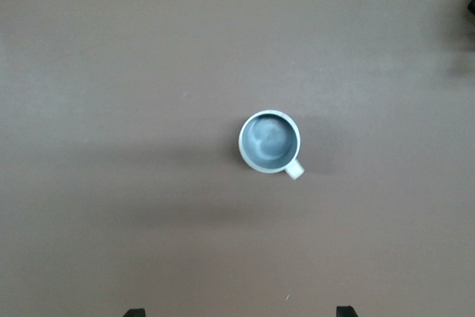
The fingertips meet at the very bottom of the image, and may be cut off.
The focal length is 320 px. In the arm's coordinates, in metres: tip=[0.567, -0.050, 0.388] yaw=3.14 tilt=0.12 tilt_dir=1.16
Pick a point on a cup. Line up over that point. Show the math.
Cup: at (270, 137)
Going straight down, the gripper lands at: (265, 179)
Offset right in the picture ≈ 0.009 m
Offset up in the picture ≈ 0.069 m
Picture right, in the arm's axes = (cos(yaw), sin(yaw)) = (cos(3.14), sin(3.14)) = (-1.000, 0.002)
Picture up, in the arm's axes = (-sin(yaw), cos(yaw)) = (-0.002, -1.000)
Move = offset right * picture right + offset up * picture up = 0.009 * (-1.000, 0.002) + 0.069 * (-0.002, -1.000) = (-0.009, -0.069) m
Target = tip + move = (0.567, -0.050) + (-0.009, -0.069) = (0.558, -0.119) m
Distance to move = sqrt((-0.009)^2 + (-0.069)^2) = 0.070 m
Already lined up (within 0.02 m)? 0.070 >= 0.02, so no
